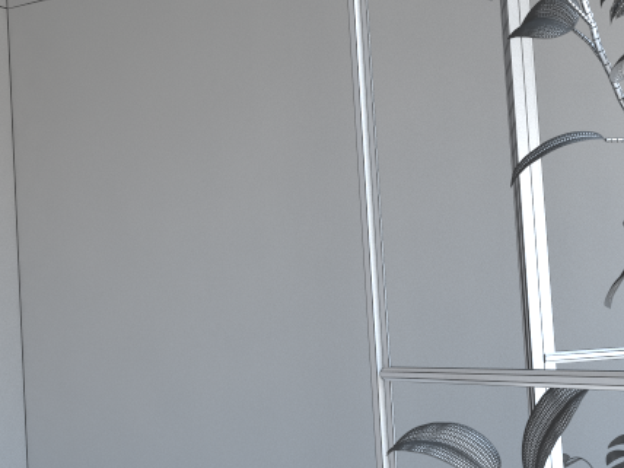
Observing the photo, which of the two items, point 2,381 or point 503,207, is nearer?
point 503,207

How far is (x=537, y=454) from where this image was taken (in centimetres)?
174

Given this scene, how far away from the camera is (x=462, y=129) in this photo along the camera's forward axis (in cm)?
780

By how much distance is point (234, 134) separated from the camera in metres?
8.58

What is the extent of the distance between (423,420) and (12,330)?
10.7 ft

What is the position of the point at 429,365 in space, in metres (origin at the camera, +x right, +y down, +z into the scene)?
(0.71, 0.79, 7.85)

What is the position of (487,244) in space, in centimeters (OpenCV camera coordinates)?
(103, 6, 770)

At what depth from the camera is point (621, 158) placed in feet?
24.0

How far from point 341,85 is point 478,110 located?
37.1 inches

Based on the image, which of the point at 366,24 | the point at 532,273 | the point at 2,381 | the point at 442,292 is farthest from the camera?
the point at 2,381

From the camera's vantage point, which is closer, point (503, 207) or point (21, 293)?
point (503, 207)

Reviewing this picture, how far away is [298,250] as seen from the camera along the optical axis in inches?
328

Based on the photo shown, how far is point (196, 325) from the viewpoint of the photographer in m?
8.68

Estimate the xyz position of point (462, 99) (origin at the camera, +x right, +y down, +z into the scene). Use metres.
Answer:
(0.90, -0.80, 7.81)

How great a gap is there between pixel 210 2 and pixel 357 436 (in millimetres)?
3056

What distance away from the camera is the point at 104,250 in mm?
9076

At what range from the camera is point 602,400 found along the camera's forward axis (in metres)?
7.33

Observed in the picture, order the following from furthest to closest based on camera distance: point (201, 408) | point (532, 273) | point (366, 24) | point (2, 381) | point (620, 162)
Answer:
point (2, 381), point (201, 408), point (620, 162), point (532, 273), point (366, 24)

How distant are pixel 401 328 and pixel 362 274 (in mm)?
425

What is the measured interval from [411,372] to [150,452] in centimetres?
706

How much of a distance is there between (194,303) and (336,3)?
7.21 ft

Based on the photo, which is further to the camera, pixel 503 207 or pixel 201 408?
pixel 201 408

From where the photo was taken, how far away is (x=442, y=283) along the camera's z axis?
7.83 m
